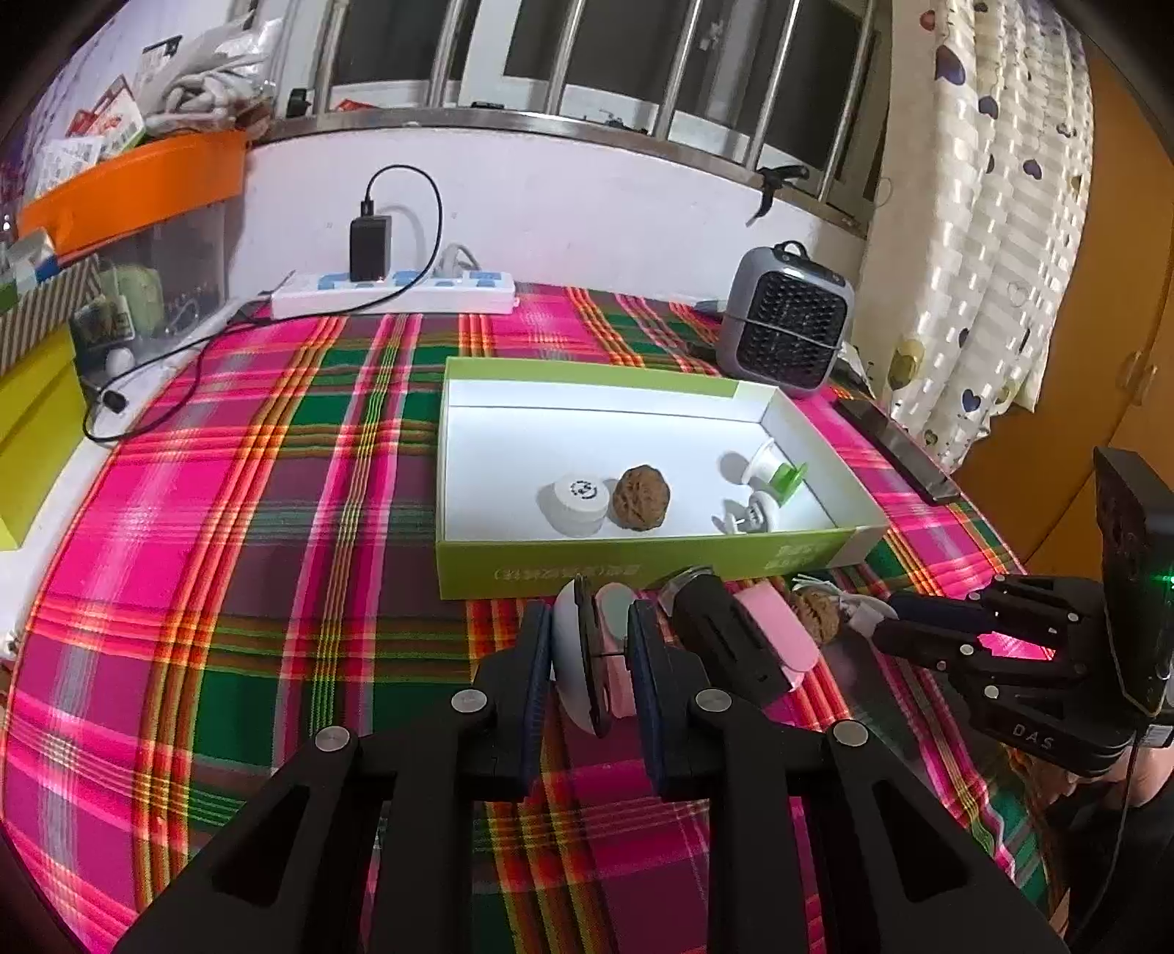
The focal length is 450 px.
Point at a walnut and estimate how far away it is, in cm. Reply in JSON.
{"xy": [642, 492], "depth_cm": 20.6}
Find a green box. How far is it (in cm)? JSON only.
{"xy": [519, 425], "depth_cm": 26.8}
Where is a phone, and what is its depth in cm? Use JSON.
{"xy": [910, 461], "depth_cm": 35.5}
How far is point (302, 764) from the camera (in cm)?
5.4
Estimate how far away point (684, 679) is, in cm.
8.4
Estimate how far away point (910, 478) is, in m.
0.33
